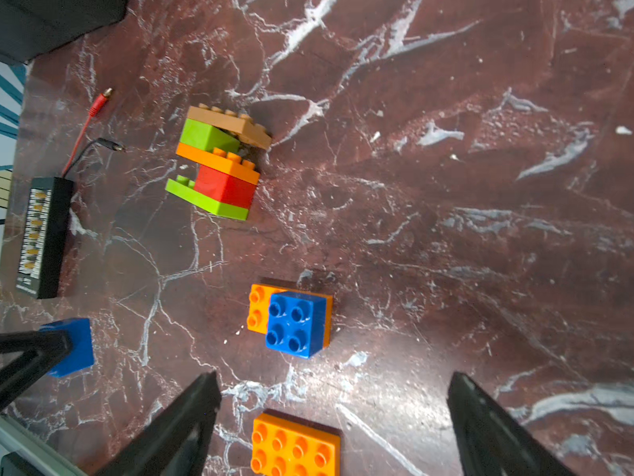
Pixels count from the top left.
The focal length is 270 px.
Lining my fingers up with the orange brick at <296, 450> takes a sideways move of 0.024 meters left.
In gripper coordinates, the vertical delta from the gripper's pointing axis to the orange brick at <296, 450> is 0.110 meters down.
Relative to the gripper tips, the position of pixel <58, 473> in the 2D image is lower.
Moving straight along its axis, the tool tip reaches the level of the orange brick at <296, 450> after 0.035 meters.
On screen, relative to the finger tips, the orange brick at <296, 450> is lower.
